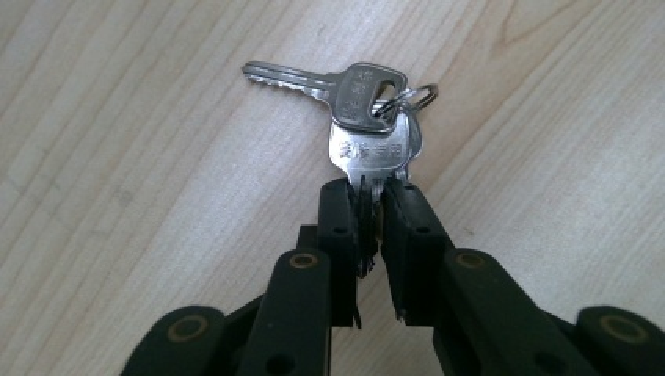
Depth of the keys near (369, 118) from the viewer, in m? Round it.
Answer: 0.09 meters.
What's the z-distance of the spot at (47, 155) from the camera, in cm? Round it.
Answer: 11 centimeters.
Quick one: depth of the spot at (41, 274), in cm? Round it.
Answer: 12 centimeters.
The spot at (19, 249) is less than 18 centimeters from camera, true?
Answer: Yes.
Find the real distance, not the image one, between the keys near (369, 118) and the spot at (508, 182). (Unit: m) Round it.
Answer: 0.06 meters.
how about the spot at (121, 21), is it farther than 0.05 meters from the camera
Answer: Yes.
